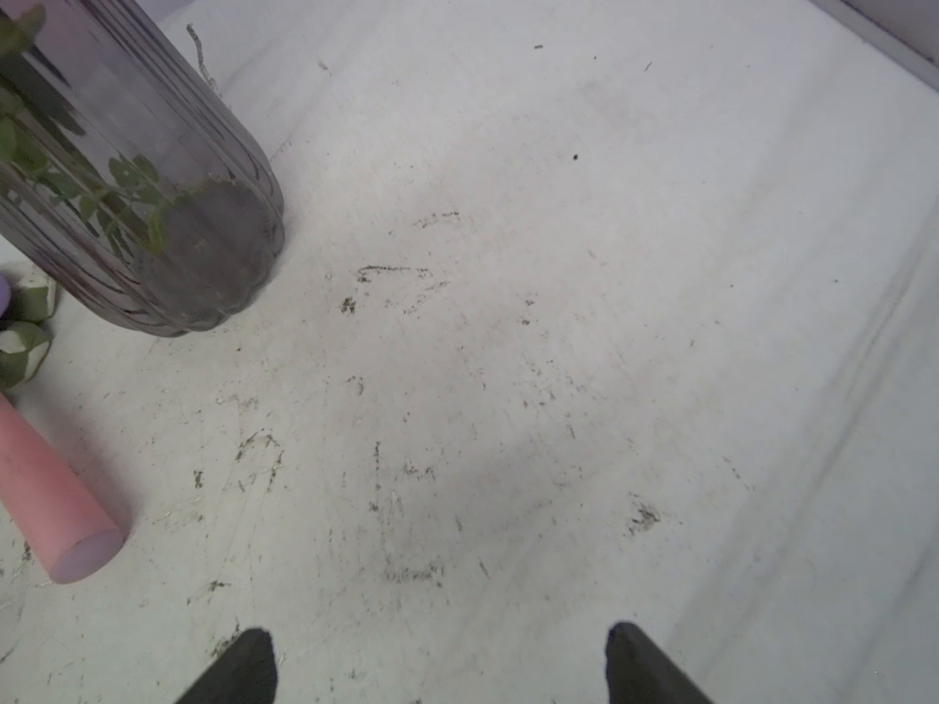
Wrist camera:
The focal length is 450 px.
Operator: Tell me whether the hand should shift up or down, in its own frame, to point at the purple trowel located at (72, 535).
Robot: Move the gripper down.
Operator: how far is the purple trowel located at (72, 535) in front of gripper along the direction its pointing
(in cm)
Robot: That'd be 6.9 centimetres.
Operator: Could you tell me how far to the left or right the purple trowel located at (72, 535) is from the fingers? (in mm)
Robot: 135 millimetres left.
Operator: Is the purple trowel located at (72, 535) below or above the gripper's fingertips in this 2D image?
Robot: In the 2D image, the purple trowel located at (72, 535) is above the gripper's fingertips.
